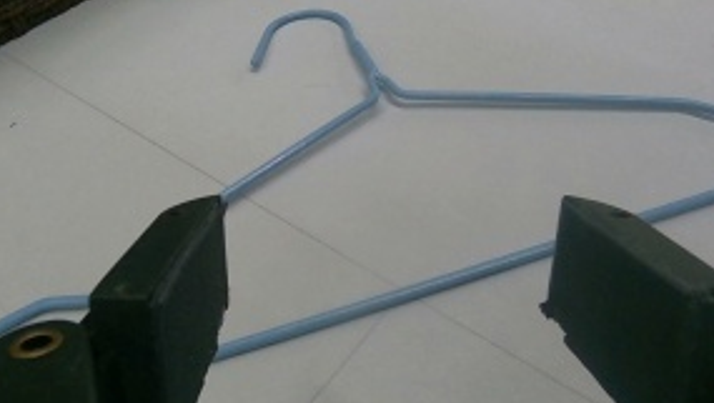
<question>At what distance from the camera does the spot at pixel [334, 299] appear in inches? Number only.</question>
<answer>7.6</answer>
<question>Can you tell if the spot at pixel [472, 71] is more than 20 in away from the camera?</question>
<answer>No.</answer>
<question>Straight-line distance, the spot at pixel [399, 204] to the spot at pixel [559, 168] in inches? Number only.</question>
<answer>2.7</answer>
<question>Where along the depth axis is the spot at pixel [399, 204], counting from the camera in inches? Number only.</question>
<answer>8.7</answer>
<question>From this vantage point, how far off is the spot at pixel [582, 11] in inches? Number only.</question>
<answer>12.2</answer>
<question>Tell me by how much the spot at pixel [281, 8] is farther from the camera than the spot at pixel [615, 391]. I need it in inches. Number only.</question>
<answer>9.5</answer>
